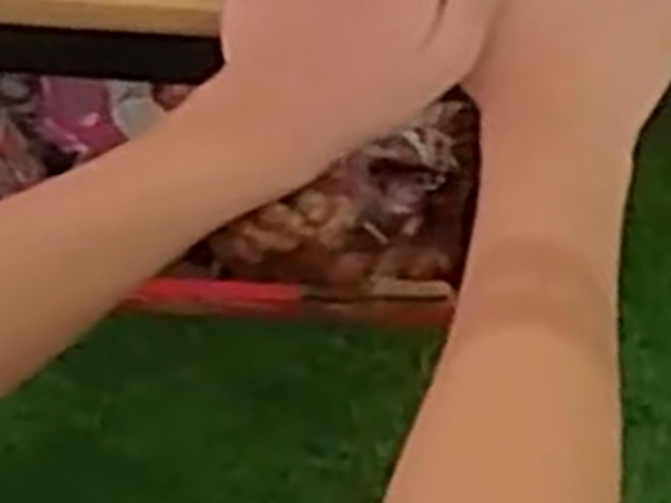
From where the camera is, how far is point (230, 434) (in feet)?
3.009

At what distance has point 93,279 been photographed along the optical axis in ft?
1.757

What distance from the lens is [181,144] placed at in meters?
0.547

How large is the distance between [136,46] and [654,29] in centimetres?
21.7

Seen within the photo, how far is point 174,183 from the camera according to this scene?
0.542 meters

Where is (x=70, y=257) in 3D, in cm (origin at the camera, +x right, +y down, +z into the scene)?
(-9.6, 0.2, 53.2)

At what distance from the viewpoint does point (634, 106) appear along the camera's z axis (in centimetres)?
54.3

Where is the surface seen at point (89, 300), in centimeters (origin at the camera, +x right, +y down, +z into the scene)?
(-9.0, 1.8, 53.7)

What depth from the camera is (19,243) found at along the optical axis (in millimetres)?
531

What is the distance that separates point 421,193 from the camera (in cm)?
93.8

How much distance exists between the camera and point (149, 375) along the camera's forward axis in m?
0.939

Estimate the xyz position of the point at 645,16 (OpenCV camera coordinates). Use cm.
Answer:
(11.6, -8.9, 55.0)

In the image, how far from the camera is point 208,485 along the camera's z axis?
91.0 cm
